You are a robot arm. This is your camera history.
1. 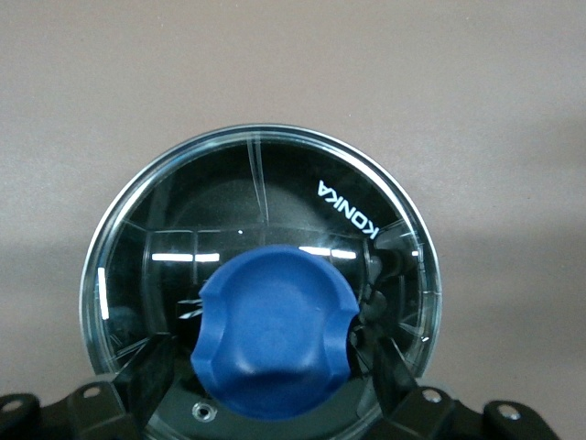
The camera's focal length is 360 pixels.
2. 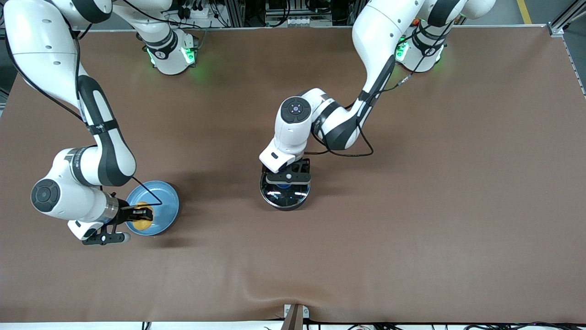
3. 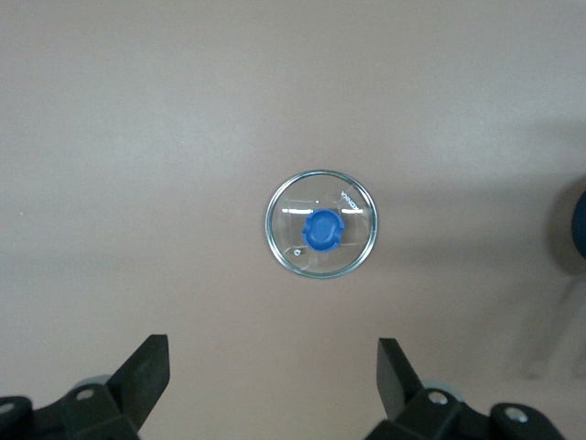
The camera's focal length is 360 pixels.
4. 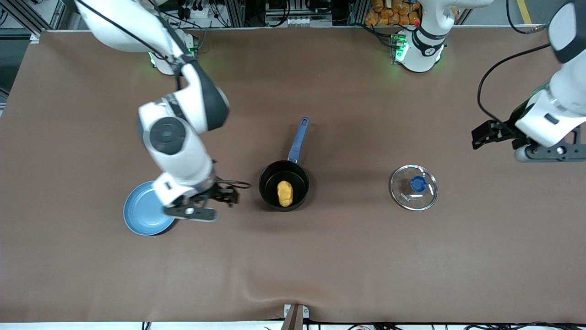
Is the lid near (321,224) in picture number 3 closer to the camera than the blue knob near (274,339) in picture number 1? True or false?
False.
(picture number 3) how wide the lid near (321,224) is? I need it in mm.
173
